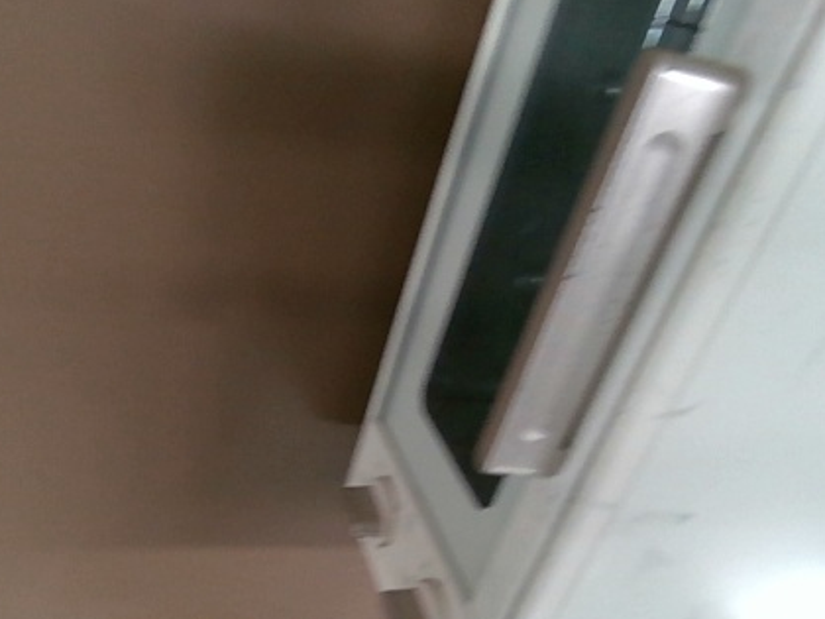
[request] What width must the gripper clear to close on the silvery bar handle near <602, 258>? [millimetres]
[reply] About 28 mm, judging by the image.
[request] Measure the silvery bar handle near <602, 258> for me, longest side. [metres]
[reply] I make the silvery bar handle near <602, 258> about 0.132 m.
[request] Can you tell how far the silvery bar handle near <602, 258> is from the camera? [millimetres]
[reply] 214 mm, roughly.
